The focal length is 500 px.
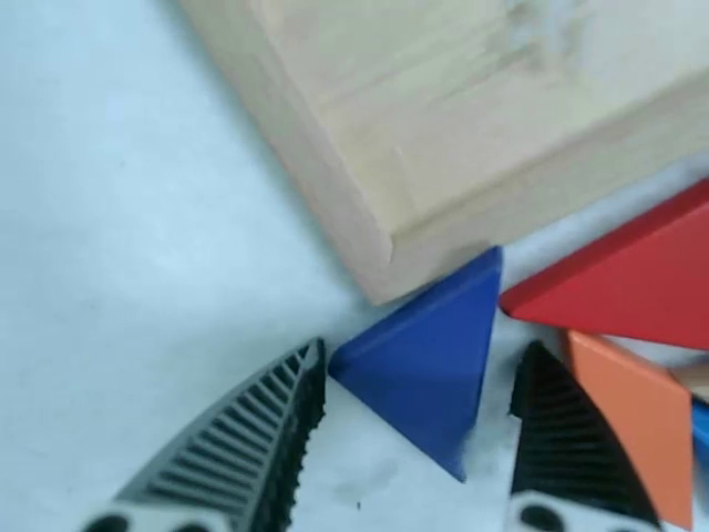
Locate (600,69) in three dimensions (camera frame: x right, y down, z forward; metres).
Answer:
(0.046, -0.037, 0.094)

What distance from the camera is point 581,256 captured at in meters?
0.106

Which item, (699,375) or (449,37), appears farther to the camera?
(699,375)

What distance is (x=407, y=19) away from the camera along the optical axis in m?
0.091

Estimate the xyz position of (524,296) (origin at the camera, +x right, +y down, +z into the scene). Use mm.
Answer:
(36, 6, 107)

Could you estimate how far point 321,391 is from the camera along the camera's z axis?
0.377 ft

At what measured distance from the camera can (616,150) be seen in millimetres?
95

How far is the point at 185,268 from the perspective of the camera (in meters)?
0.111

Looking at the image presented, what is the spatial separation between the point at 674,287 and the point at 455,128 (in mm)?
55

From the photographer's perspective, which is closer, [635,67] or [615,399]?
[635,67]

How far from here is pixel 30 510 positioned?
0.472ft

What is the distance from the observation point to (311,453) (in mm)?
133

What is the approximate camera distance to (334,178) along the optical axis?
0.099 meters

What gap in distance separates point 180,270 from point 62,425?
0.058 metres

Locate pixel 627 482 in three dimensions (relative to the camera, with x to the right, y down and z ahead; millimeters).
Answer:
(45, 35, 82)

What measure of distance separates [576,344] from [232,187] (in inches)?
3.20

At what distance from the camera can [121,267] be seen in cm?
11.1

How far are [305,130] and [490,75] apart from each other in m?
0.037

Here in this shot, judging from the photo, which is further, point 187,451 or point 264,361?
point 264,361

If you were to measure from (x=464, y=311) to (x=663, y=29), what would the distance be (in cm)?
6.3

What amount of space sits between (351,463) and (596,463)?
6.7 cm
